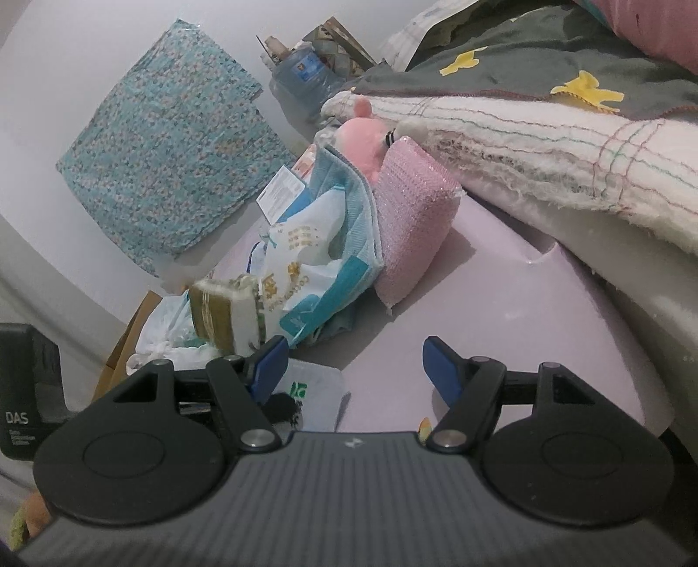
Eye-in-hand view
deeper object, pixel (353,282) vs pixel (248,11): pixel (248,11)
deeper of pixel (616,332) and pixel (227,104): pixel (227,104)
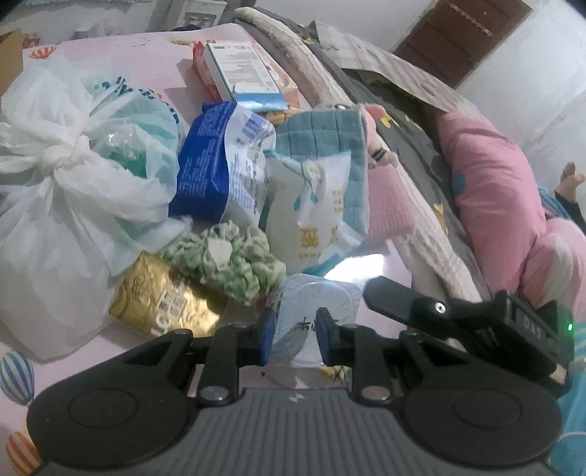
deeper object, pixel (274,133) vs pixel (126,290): pixel (274,133)
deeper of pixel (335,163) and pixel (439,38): pixel (439,38)
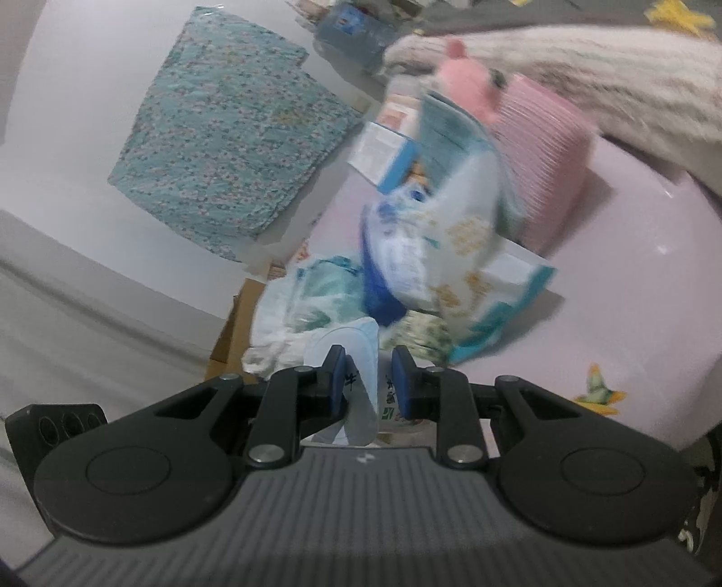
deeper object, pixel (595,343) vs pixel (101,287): pixel (101,287)
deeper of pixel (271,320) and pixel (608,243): pixel (271,320)
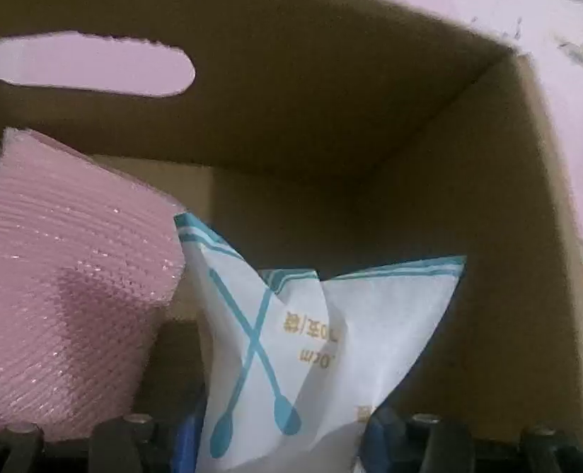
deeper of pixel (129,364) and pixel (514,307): pixel (129,364)
